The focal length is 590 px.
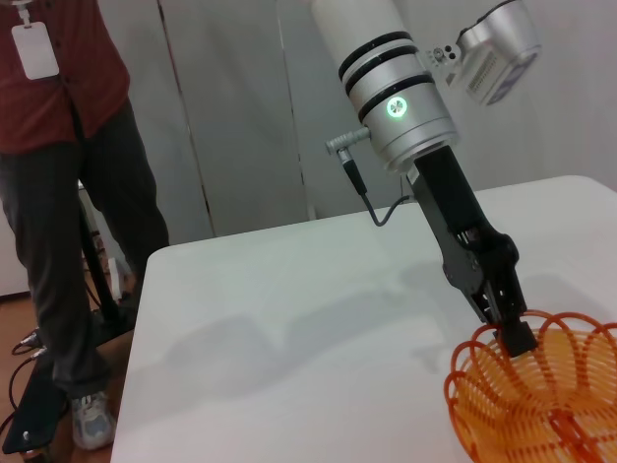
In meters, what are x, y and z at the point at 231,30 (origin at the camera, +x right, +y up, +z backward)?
(-0.233, 0.611, -1.826)

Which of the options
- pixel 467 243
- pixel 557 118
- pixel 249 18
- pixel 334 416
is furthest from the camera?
pixel 249 18

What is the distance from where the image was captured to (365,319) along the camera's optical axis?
59.3 centimetres

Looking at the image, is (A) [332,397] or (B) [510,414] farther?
(A) [332,397]

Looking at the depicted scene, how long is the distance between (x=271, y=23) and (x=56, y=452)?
4.446 ft

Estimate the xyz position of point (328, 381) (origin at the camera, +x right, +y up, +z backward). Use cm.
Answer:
(1.7, -13.0, -51.4)

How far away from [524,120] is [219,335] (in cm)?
73.8

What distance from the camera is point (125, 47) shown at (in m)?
1.86

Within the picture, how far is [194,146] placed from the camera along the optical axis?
2.02m

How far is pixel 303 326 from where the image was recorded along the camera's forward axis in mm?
593

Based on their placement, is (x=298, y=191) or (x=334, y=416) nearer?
(x=334, y=416)

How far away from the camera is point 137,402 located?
1.692ft

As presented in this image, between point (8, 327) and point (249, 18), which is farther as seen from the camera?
point (8, 327)

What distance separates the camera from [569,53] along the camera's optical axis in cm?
89.1

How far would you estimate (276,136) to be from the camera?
199.8 centimetres

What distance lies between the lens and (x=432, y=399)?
483 mm

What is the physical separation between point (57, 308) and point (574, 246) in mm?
1136

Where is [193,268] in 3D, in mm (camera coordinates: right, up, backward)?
(-140, -45, -725)

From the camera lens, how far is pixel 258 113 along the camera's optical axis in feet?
6.43

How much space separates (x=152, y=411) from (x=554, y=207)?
1.828 ft

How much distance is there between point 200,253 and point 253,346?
0.22m

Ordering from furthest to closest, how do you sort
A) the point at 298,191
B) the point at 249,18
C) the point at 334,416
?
1. the point at 298,191
2. the point at 249,18
3. the point at 334,416

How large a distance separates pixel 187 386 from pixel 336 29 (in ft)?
1.06
